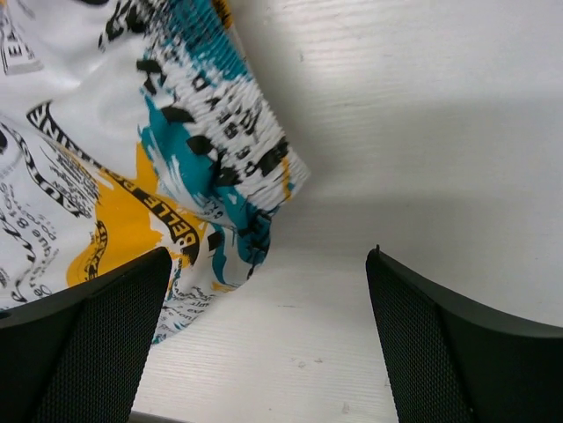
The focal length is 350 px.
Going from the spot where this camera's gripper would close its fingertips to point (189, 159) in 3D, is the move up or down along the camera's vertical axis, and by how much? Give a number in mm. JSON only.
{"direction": "up", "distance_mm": 42}

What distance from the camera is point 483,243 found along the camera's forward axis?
7.37 inches

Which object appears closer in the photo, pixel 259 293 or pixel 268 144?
pixel 268 144

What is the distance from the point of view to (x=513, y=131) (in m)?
0.161

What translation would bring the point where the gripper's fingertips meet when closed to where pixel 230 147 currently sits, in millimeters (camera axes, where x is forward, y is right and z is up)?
(-1, -16, 46)

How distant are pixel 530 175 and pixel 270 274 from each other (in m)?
0.159

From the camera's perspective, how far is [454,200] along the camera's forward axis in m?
0.182

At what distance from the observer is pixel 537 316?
0.197 meters

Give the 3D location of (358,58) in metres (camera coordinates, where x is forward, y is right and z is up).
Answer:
(0.165, 0.037, 0.076)

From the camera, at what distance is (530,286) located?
7.49 inches

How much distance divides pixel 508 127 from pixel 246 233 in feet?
0.440

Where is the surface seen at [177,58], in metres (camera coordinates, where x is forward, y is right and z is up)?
(0.139, -0.043, 0.064)

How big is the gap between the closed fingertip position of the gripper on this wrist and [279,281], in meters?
0.092

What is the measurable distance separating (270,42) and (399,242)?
13.0 centimetres

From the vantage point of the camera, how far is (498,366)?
6.0 cm

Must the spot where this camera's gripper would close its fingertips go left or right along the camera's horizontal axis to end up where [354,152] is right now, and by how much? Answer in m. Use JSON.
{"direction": "right", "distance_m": 0.046}

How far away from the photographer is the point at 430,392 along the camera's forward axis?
0.087m

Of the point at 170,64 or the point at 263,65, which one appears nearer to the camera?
the point at 170,64

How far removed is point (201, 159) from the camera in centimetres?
15.1

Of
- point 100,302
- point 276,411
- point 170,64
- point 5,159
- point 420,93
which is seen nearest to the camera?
point 100,302

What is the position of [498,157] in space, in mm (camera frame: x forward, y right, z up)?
(167, 106, 29)

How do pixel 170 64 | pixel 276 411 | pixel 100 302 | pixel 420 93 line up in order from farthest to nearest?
pixel 276 411, pixel 420 93, pixel 170 64, pixel 100 302

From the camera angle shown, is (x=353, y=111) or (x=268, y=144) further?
(x=353, y=111)

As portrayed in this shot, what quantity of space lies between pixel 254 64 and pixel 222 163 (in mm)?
64

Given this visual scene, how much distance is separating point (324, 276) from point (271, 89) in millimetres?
119

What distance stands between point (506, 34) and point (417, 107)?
0.145ft

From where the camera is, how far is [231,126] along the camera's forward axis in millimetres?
145
